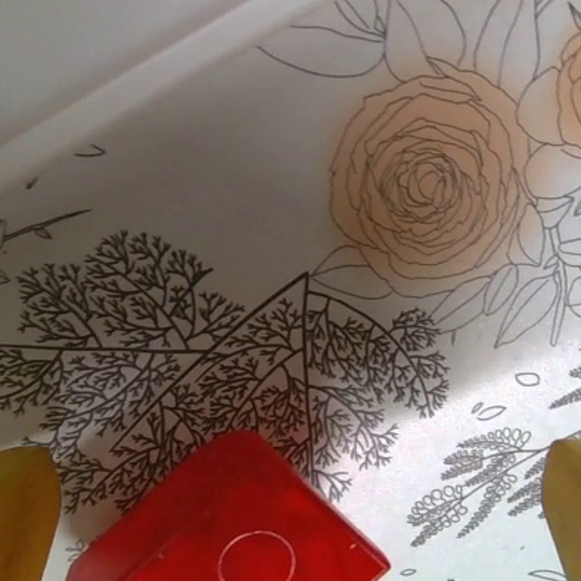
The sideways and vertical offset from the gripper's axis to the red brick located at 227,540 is 11 millimeters to the left and 6 millimeters down.
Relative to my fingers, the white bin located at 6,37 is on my left.
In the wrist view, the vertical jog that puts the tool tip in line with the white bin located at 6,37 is 67 millimeters up.
